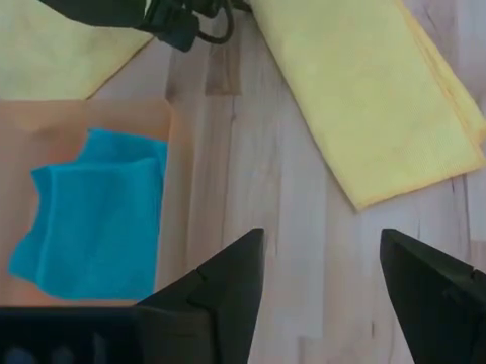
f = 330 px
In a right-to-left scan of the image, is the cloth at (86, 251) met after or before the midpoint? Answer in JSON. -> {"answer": "after"}
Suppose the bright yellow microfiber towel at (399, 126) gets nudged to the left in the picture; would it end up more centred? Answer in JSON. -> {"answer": "yes"}
